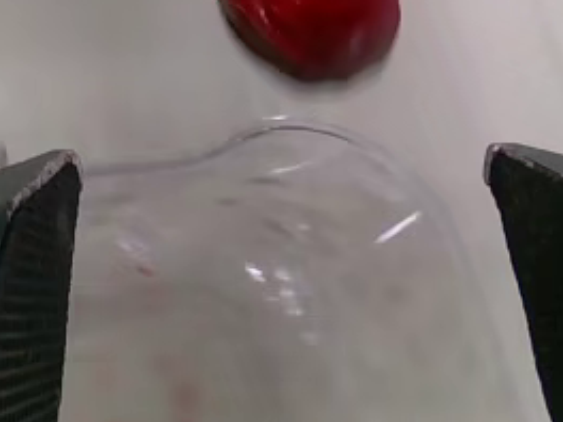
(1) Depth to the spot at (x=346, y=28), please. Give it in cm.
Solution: Approximately 11.0 centimeters.
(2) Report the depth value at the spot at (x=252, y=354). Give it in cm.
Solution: Approximately 25.1 centimeters.
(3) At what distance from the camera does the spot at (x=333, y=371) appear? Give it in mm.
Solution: Approximately 258 millimeters.
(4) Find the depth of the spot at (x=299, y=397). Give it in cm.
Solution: Approximately 25.2 centimeters.
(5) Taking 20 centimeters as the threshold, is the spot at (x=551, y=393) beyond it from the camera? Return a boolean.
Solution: False
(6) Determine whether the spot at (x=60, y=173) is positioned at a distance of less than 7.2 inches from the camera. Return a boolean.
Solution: True
